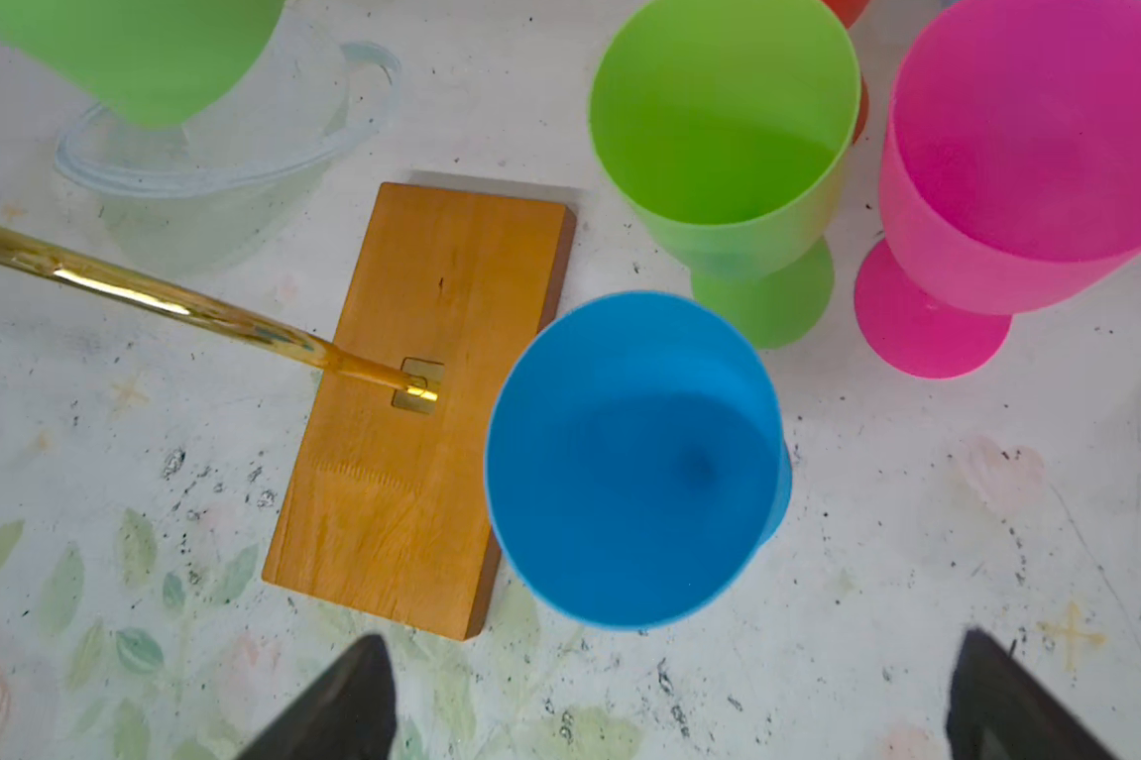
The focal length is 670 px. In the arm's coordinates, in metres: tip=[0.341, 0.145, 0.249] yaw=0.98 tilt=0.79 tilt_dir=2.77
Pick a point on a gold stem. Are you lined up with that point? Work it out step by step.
Gold stem: pixel (25, 252)
Spot straight below the gripper: (770, 556)
Error right in the picture ≈ -0.189 m
Error up in the picture ≈ 0.086 m
Picture right, in the arm's axes = (cos(yaw), sin(yaw)) = (cos(0.98), sin(0.98)) = (0.557, 0.830)
Picture up, in the arm's axes = (-sin(yaw), cos(yaw)) = (-0.830, 0.557)
Move = error right · picture right + error up · picture up = -0.189 · (0.557, 0.830) + 0.086 · (-0.830, 0.557) = (-0.177, -0.109) m
Goal = tip + move = (0.341, 0.145) + (-0.177, -0.109) = (0.164, 0.036) m
Length of the move = √((-0.177)² + (-0.109)²) = 0.208 m
Lined up (within 0.02 m)? 0.208 ≥ 0.02, so no
